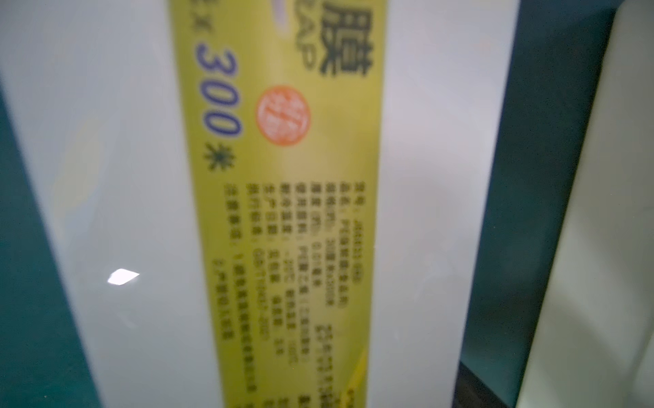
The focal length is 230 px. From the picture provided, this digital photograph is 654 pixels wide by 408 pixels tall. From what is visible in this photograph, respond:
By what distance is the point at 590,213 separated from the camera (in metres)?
0.14

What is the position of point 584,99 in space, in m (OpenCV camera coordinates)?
(0.158, -0.068, 0.138)

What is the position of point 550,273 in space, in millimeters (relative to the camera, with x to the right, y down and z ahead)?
(165, 36, 166)

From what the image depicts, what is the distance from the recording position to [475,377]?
7.2cm

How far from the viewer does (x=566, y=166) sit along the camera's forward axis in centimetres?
14.8

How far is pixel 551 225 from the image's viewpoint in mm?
157

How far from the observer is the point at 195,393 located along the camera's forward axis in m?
0.06

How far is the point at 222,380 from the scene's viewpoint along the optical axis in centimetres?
5.4

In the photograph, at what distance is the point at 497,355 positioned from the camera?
7.08 inches

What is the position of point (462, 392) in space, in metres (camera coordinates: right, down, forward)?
(0.042, 0.049, 0.068)

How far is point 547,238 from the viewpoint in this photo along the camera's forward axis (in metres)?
0.16

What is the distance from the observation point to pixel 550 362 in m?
0.16
